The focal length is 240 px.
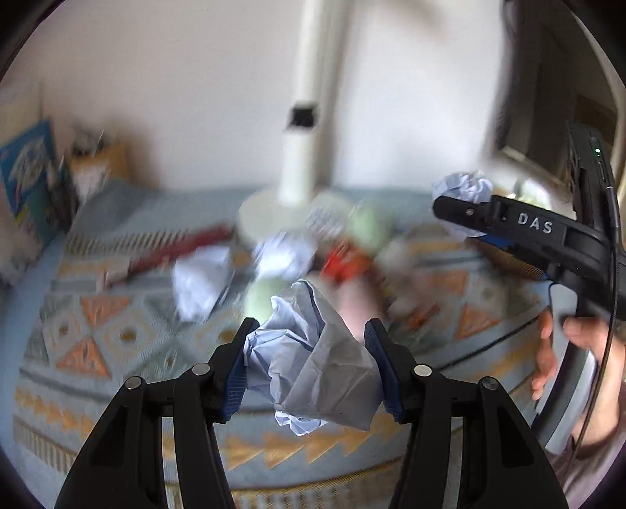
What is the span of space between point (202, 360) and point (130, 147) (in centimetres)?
32.2

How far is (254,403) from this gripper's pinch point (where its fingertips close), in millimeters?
66

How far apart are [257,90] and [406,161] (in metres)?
0.266

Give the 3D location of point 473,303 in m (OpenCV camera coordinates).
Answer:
(0.172, 0.044, 0.210)

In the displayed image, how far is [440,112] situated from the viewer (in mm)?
304

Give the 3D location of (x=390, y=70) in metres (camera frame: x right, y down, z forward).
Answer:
(0.115, -0.276, 0.253)

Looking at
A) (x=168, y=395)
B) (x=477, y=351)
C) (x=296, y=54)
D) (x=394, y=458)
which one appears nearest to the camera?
(x=168, y=395)

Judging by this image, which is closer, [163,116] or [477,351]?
[477,351]

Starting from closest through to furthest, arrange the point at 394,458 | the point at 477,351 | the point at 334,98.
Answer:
1. the point at 394,458
2. the point at 477,351
3. the point at 334,98

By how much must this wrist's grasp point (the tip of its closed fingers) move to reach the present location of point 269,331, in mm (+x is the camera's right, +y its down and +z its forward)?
(-18, -4, -28)

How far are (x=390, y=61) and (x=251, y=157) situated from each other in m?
0.254

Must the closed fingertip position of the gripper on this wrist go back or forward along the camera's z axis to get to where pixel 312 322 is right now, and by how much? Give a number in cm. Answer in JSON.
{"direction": "back", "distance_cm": 2.3}

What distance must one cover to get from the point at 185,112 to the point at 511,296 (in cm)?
48.5

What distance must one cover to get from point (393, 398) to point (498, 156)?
55.1 cm

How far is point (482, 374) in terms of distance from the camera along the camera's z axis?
152 millimetres

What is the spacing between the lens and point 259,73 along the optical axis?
0.772 ft

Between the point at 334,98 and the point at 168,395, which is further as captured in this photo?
the point at 334,98

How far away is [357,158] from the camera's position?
0.352 meters

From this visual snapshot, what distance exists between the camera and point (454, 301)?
8.29 inches

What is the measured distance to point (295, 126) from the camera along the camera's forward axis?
24.6 cm

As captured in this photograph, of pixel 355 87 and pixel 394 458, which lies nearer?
pixel 394 458

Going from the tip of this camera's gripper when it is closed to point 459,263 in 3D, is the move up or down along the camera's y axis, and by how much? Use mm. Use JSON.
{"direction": "up", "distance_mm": 32}

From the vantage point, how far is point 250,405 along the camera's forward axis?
5.09 inches

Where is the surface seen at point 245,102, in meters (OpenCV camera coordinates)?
(-0.087, -0.211, 0.261)

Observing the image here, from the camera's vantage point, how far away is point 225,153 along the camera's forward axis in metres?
0.306

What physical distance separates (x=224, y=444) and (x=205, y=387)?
77 mm

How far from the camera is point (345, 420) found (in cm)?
8.2
